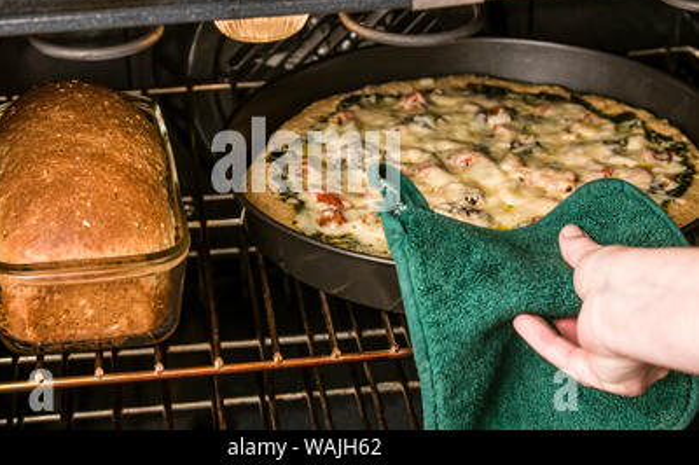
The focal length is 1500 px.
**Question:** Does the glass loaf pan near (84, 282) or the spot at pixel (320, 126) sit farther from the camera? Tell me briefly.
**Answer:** Probably the spot at pixel (320, 126).

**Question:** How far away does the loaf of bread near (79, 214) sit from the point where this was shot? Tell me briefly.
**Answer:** Maybe 97.6 cm.

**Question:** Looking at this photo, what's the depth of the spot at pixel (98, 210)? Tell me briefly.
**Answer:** About 98.2 cm from the camera.

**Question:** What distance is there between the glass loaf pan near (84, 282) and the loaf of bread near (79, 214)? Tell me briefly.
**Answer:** Estimated: 5.0 cm.

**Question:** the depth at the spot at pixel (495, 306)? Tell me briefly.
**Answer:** About 93.0 cm from the camera.

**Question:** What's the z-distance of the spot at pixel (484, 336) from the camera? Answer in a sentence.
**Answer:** It's roughly 93.5 cm from the lens.

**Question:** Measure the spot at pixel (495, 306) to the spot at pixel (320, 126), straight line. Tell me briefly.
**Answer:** roughly 35.7 cm

